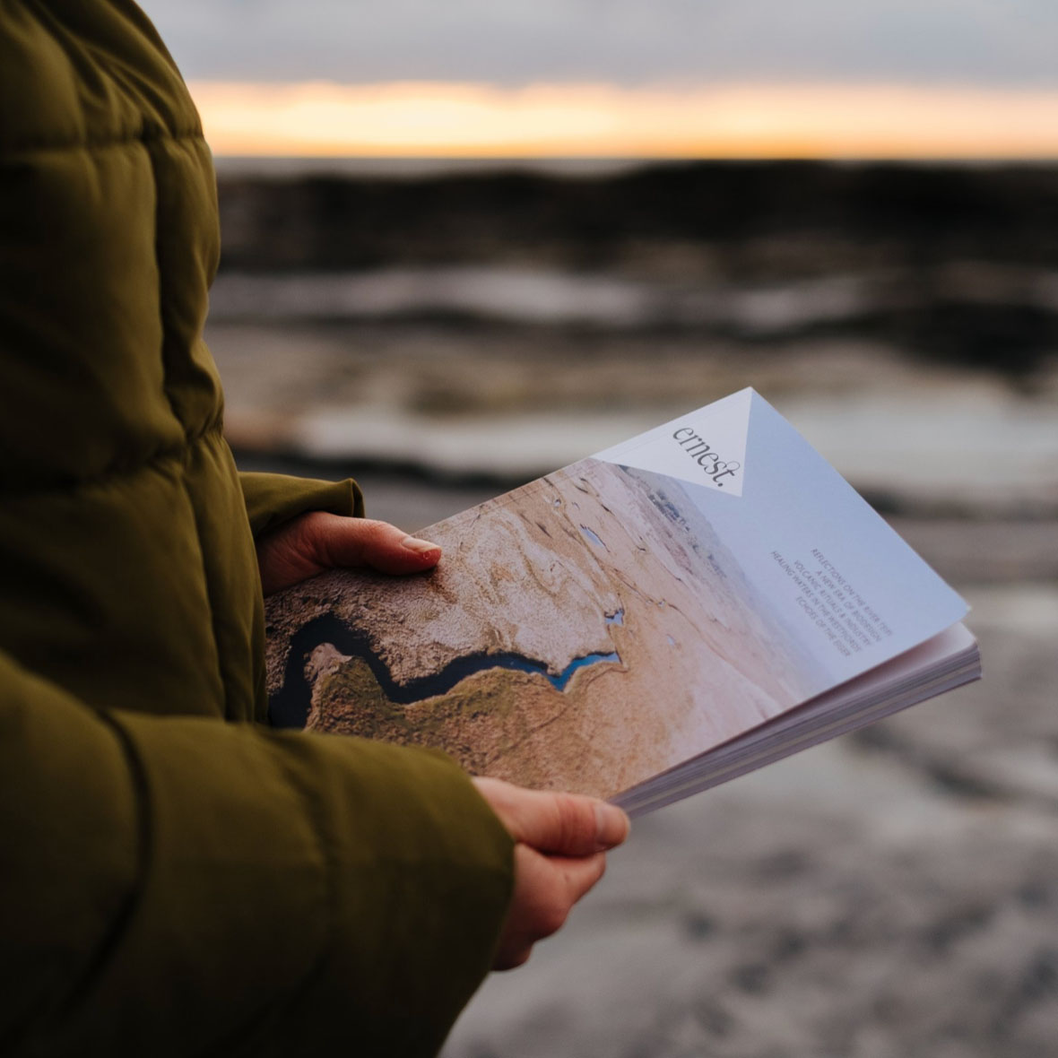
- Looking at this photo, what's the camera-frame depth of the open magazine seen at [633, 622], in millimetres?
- approx. 596 mm
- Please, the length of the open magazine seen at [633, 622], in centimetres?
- approx. 25 cm
